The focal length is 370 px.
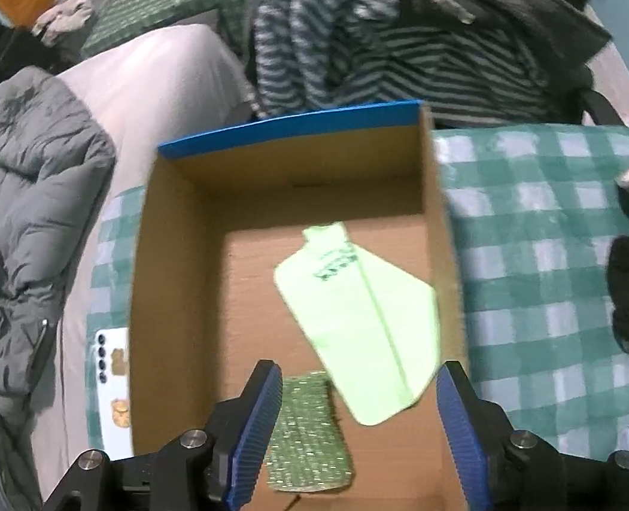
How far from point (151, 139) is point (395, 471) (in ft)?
2.87

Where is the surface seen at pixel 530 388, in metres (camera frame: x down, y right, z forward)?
(0.114, 0.184, 0.261)

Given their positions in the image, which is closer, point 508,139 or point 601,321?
point 601,321

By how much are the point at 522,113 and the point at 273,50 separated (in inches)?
16.11

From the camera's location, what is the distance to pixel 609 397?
234 mm

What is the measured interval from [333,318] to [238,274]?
0.11 meters

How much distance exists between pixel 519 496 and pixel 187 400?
300 millimetres

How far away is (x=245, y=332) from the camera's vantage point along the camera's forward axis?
1.111 ft

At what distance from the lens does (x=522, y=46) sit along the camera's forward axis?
15.73 inches

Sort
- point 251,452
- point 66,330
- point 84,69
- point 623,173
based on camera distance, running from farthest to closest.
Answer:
point 84,69, point 66,330, point 623,173, point 251,452

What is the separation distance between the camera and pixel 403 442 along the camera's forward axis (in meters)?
0.28

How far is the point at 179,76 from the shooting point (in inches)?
35.21

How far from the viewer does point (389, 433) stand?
0.921 ft

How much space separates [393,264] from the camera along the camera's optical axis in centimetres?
32.1

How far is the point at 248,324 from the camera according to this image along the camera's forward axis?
340mm

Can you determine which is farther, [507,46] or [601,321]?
[507,46]

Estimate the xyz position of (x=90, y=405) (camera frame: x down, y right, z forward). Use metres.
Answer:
(0.174, -0.276, 0.355)

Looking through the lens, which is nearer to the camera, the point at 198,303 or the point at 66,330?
the point at 198,303

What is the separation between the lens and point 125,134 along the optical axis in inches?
32.77

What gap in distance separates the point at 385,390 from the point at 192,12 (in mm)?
1557

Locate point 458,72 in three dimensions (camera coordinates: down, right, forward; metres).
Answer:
(-0.284, 0.210, 0.478)

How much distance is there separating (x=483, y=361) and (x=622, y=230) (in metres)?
0.20

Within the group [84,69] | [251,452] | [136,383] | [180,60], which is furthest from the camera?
[84,69]
